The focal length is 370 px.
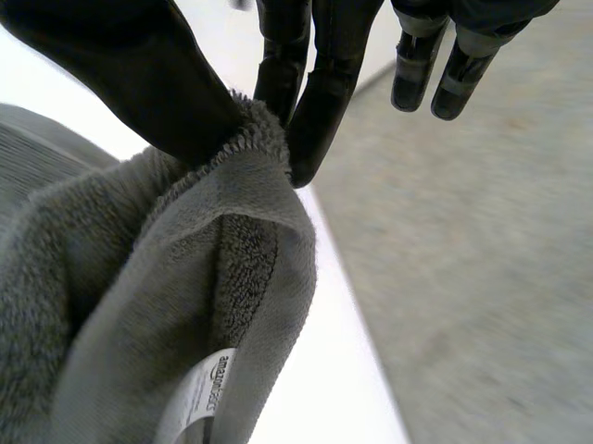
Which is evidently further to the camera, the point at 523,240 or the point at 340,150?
the point at 340,150

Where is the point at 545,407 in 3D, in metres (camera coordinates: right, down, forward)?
(0.336, 0.252, 0.482)

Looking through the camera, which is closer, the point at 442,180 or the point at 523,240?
the point at 523,240

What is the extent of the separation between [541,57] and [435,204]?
330mm

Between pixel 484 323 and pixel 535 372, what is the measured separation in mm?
88

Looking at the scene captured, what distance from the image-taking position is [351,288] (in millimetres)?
709

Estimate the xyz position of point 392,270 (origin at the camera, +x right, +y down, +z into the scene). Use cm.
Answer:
(18.4, 9.6, 67.8)

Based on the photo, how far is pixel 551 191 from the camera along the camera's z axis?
57.2cm

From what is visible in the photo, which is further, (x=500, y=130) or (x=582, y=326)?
(x=500, y=130)

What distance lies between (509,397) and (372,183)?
1.452ft

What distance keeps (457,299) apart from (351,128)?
46.4 cm

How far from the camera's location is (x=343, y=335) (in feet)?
1.845

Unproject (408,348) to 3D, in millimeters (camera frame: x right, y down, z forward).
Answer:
(193, 218, 611)

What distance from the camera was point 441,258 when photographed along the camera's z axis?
0.634 metres

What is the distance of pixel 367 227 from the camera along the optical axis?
2.438 feet

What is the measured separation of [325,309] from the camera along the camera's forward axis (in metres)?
0.557

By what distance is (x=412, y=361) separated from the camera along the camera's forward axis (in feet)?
1.964

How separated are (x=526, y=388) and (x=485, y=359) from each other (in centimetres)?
5.9

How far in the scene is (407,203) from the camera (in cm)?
71.0

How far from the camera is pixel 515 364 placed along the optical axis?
1.698 feet

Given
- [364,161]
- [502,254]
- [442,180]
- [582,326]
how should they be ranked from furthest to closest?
[364,161] > [442,180] > [502,254] > [582,326]

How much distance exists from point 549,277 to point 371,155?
411 mm

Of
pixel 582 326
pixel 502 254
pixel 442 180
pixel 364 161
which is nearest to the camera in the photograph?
pixel 582 326
